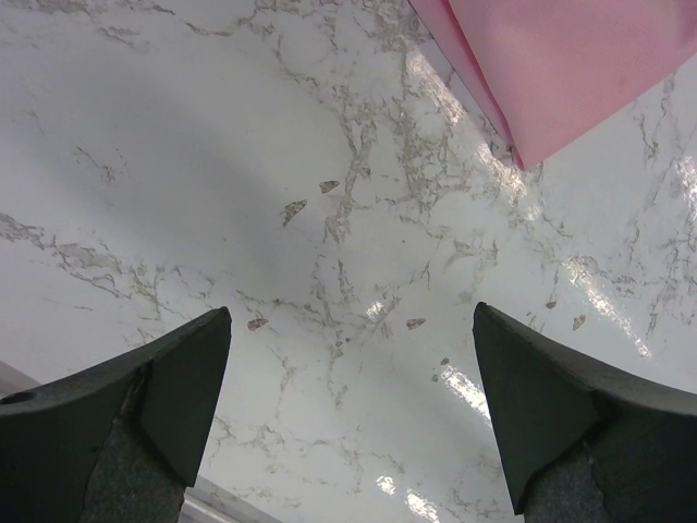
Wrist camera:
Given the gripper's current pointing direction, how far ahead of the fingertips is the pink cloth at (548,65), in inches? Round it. 4 inches
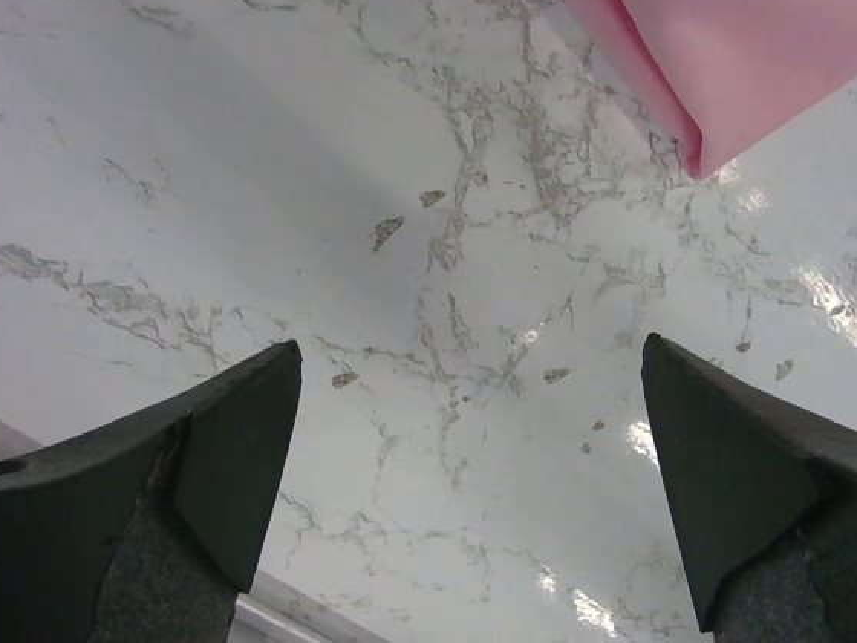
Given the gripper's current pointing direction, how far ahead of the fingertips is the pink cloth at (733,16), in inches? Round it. 3 inches
